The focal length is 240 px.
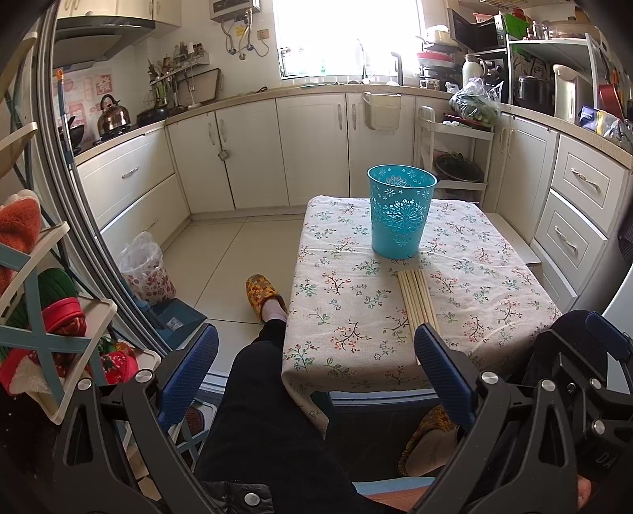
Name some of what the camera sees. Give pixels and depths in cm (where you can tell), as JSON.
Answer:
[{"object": "chopsticks", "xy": [417, 299], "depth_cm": 37.3}, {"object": "small table", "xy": [328, 301], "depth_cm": 39.1}, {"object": "shelf rack", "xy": [31, 290]}, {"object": "bagged bin", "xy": [144, 269], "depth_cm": 82.9}, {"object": "holder", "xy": [400, 212], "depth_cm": 39.5}]

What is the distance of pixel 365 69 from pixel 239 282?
160.8 centimetres

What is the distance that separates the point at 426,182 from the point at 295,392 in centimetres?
43.3

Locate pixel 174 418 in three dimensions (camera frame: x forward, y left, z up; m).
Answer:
(0.061, 0.049, -0.057)

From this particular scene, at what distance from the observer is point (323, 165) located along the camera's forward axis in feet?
4.316

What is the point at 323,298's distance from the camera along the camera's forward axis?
1.295 feet

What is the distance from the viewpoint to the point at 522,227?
2.513ft

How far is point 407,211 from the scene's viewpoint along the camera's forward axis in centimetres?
39.1

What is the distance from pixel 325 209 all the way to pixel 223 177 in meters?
1.031

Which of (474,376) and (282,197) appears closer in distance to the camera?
(474,376)

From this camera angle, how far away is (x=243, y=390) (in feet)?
0.954

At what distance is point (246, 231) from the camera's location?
1.441 meters

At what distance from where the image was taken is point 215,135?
1223 mm

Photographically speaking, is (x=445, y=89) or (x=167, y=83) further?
(x=167, y=83)

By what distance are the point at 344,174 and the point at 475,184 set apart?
2.415 ft

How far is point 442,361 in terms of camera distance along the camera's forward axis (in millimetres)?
80

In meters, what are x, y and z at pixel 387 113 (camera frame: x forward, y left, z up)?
(0.988, -0.347, 0.690)

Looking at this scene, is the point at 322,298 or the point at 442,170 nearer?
the point at 322,298
